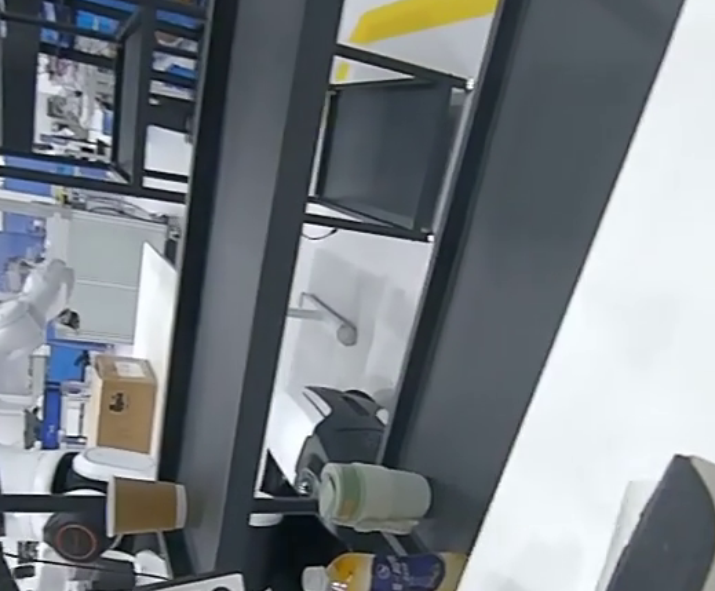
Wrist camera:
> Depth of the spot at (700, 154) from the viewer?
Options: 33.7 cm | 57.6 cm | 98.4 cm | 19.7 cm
33.7 cm
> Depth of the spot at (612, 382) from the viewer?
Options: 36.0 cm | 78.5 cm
36.0 cm
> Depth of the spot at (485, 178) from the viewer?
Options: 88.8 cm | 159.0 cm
88.8 cm
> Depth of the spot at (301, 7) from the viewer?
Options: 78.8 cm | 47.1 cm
47.1 cm
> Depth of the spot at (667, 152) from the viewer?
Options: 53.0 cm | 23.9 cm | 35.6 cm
35.6 cm
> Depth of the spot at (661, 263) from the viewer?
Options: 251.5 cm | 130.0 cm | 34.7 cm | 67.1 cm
34.7 cm
